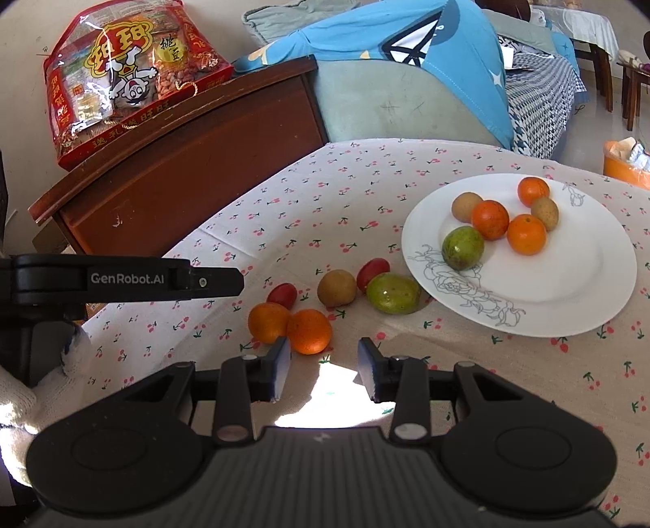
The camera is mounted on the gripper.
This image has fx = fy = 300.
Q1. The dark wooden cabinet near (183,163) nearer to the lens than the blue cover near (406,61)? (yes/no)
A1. no

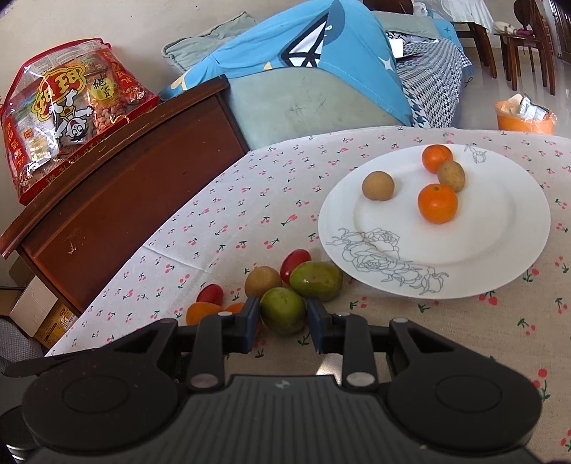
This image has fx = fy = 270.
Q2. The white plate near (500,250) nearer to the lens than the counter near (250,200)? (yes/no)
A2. yes

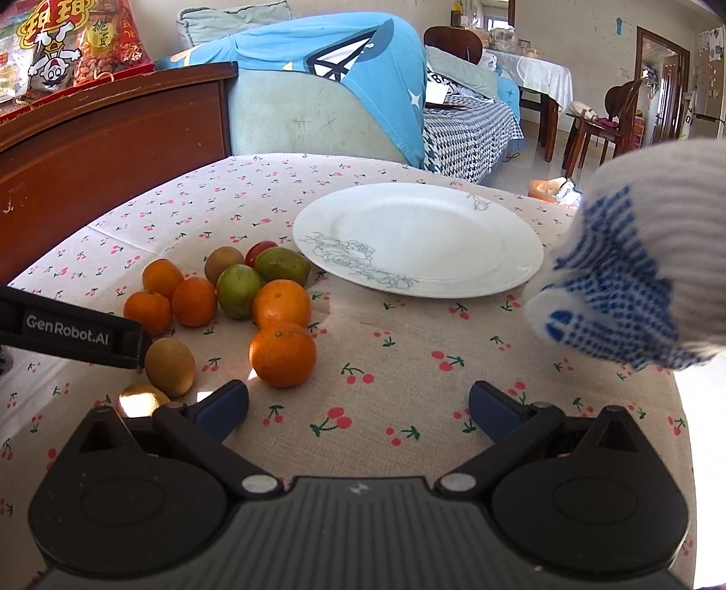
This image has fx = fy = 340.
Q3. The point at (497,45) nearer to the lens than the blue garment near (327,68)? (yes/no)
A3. no

